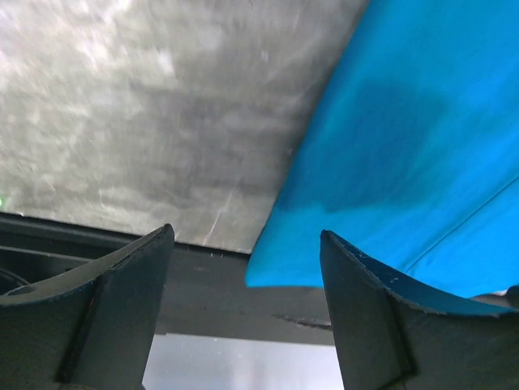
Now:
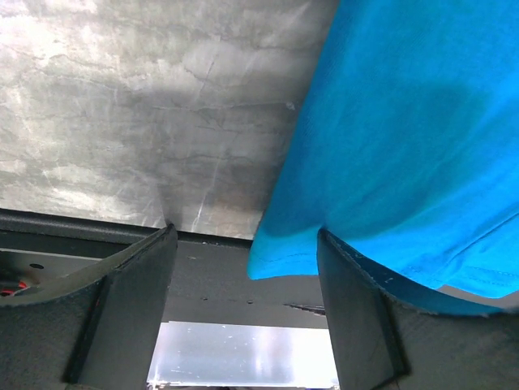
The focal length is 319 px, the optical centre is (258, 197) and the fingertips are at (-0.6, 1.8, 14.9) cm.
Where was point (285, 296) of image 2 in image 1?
[274, 307]
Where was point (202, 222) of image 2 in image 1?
[213, 236]
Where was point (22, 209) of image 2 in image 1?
[70, 221]
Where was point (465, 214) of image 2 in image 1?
[421, 226]
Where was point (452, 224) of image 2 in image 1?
[409, 236]
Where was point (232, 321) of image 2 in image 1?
[224, 333]
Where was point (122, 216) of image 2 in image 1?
[149, 229]
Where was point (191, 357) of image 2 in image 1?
[180, 375]
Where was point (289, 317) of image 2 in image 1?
[275, 329]
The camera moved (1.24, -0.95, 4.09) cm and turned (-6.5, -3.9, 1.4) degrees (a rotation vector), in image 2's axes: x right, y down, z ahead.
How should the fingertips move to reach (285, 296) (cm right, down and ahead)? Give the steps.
In image 1: (274, 307)
Lens distortion: small
Corrected for the turn = (274, 307) rotated by (6.5, 3.9, -1.4) degrees = (297, 268)
Disparity in y = 268 - 296 = -28 px
Pixels from centre = 268 - 197 = 71 px
Depth = (focal length * move down - pixels from centre * move ahead) / disparity = (319 * (-0.95) - 71 * 4.09) / (-28) = (-303.05 - 290.39) / (-28) = -593.44 / (-28) = 21.2 cm
Right of the camera = (x - centre x) * depth / focal length = (285 - 258) * 21.2 / 319 = 1.8 cm
Down from the camera = (y - centre y) * depth / focal length = (296 - 197) * 21.2 / 319 = 6.6 cm
Offset = (right, down, depth) - fingertips = (1.8, 6.6, 21.2) - (-0.6, 1.8, 14.9) = (2.4, 4.8, 6.3) cm
If I closed now, would that point be between the fingertips? no
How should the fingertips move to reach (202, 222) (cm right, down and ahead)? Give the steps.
In image 1: (213, 236)
Lens distortion: small
Corrected for the turn = (213, 236) rotated by (6.5, 3.9, -1.4) degrees = (236, 200)
Disparity in x = 236 - 202 = 34 px
Pixels from centre = 236 - 258 = -22 px
Depth = (focal length * move right - pixels from centre * move ahead) / disparity = (319 * 1.24 - (-22) * 4.09) / 34 = (395.56 - (-89.98)) / 34 = 485.54 / 34 = 14.3 cm
Right of the camera = (x - centre x) * depth / focal length = (202 - 258) * 14.3 / 319 = -2.5 cm
Down from the camera = (y - centre y) * depth / focal length = (222 - 197) * 14.3 / 319 = 1.1 cm
Offset = (right, down, depth) - fingertips = (-2.5, 1.1, 14.3) - (-0.6, 1.8, 14.9) = (-1.9, -0.7, -0.6) cm
If I closed now, would that point be between the fingertips? yes
